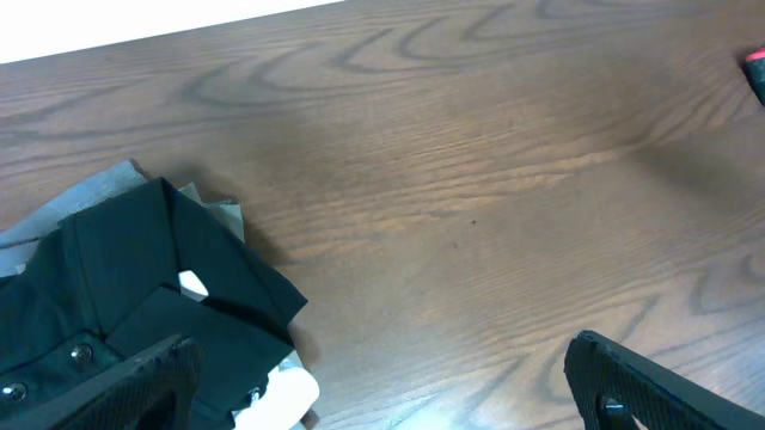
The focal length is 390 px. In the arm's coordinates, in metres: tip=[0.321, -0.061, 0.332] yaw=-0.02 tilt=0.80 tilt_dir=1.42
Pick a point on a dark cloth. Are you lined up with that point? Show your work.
Dark cloth: pixel (93, 296)
Spot straight below the gripper: (340, 351)
Error right in the picture ≈ -0.180 m
Error up in the picture ≈ 0.034 m
Picture right, in the arm's axes = (cos(yaw), sin(yaw)) = (cos(-0.02), sin(-0.02)) = (1.000, -0.020)
Picture up, in the arm's axes = (-sin(yaw), cos(yaw)) = (0.020, 1.000)
Move = error right * picture right + error up * picture up = -0.180 * (1.000, -0.020) + 0.034 * (0.020, 1.000) = (-0.179, 0.038) m
Target = tip + move = (0.321, -0.061) + (-0.179, 0.038) = (0.142, -0.023) m
Distance to move = sqrt((-0.179)^2 + 0.038^2) = 0.183 m
Lined up (within 0.02 m)? 0.183 >= 0.02, so no
